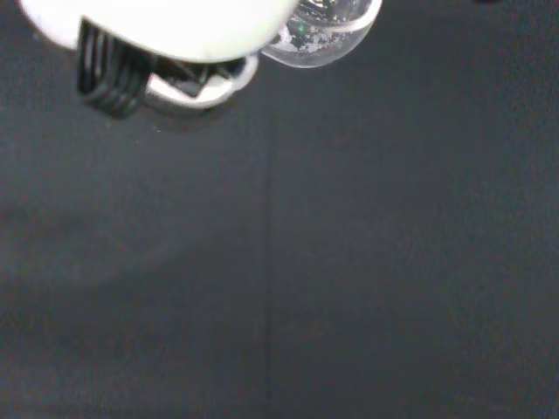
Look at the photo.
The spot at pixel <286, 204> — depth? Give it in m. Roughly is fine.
0.41

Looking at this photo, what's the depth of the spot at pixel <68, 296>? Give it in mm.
337

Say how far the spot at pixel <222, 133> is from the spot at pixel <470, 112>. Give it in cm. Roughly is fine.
24

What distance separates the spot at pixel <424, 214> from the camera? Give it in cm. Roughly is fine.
43

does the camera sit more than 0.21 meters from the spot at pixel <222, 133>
Yep.

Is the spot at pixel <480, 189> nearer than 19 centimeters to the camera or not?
Nope.

